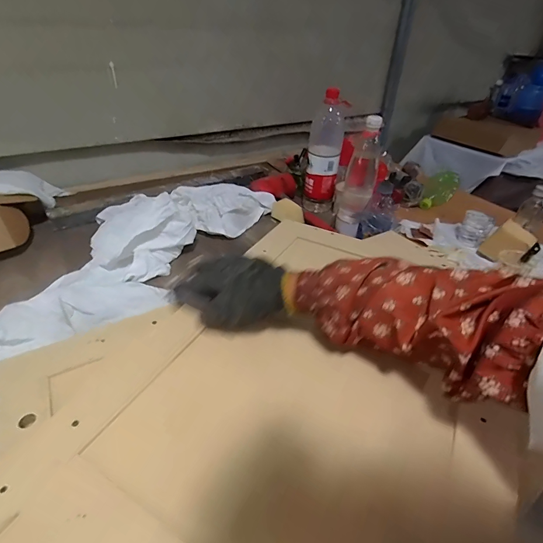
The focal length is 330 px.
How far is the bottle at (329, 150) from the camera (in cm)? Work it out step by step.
Edges: (336, 87), (313, 212)
Real size: about 34.9 cm
Apparent size = sqrt((336 - 313)^2 + (212 - 87)^2) = 127 px
Distance = focal length * real size / apparent size = 330 * 34.9 / 127 = 90.7 cm
